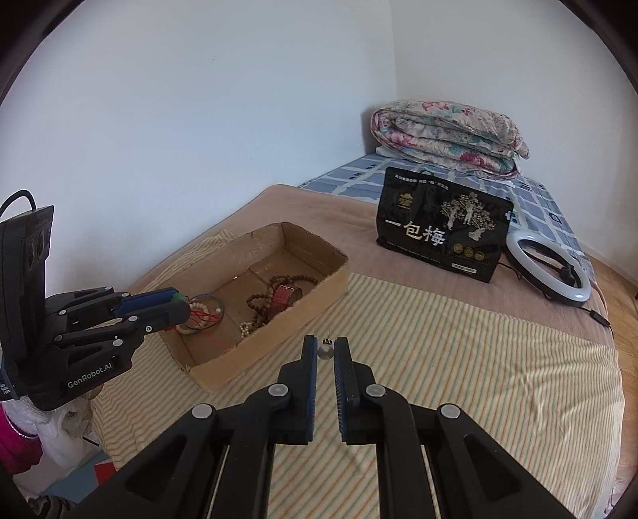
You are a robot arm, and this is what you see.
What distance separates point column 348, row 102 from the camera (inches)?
33.2 in or so.
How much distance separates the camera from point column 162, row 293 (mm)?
The depth is 169 mm.
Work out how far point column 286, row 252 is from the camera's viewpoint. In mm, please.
Looks like 444 mm.
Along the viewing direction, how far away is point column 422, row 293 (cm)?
The depth is 34.9 cm.
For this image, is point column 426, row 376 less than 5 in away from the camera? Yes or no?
no
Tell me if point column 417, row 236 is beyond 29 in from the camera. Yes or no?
no
